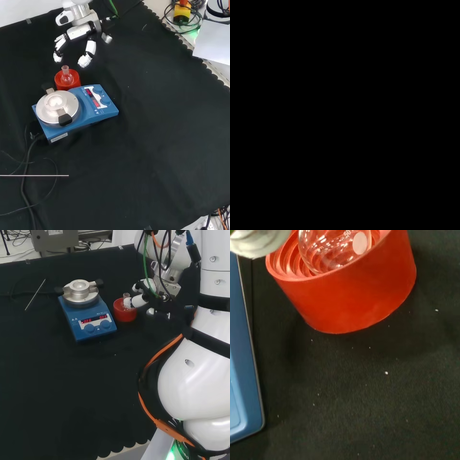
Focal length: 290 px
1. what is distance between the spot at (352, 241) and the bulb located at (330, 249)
1.4 centimeters.
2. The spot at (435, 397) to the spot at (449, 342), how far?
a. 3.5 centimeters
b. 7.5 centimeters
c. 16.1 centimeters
a
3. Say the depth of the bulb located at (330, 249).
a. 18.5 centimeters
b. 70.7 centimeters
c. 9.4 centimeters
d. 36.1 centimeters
a
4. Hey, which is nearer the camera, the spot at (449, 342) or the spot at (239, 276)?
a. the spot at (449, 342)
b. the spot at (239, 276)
a
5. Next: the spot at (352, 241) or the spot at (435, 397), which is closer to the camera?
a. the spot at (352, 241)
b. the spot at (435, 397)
b
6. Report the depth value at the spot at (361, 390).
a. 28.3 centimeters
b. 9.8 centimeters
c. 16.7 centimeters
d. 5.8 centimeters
c
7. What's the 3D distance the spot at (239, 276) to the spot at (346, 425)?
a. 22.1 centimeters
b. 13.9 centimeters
b
